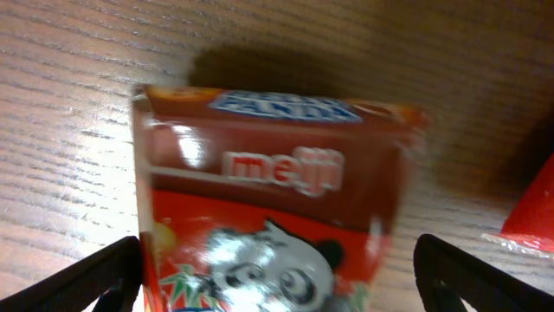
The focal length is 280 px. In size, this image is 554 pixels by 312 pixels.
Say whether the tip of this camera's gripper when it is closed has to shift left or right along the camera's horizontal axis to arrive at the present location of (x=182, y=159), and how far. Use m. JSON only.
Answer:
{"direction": "left", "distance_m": 0.020}

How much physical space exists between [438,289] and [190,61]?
0.339 feet

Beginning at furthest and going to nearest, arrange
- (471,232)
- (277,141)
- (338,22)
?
(471,232) → (338,22) → (277,141)

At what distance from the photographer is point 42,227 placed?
109 millimetres

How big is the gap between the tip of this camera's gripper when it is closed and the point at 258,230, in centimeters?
3.3

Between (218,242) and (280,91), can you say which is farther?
(280,91)

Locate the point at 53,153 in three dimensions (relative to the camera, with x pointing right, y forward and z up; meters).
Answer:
(-0.080, 0.100, 0.000)

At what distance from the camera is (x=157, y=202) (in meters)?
0.065

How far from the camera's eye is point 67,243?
0.366 feet

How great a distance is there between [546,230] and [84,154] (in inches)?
6.58

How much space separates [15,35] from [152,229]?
79mm

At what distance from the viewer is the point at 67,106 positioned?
9.6cm

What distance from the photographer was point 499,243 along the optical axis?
127 millimetres

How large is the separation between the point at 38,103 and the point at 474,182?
168mm

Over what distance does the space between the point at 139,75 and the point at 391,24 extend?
0.087m

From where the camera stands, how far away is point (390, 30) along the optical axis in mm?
96

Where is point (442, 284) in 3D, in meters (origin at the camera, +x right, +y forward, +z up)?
(0.046, 0.076, -0.036)

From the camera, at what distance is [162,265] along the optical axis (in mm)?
70

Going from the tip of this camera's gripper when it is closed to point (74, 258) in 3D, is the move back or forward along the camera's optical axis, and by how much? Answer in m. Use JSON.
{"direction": "forward", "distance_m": 0.019}

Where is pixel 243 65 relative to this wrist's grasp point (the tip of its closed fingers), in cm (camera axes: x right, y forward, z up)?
(-1.0, 0.1, 6.5)

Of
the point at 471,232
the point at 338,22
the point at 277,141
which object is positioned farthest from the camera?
the point at 471,232

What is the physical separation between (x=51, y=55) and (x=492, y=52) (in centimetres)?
15.2

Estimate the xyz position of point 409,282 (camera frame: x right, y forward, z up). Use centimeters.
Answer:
(6.3, 13.0, -5.9)

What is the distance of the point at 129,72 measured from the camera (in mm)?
94

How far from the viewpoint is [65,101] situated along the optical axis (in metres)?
0.095

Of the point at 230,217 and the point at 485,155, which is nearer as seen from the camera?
the point at 230,217
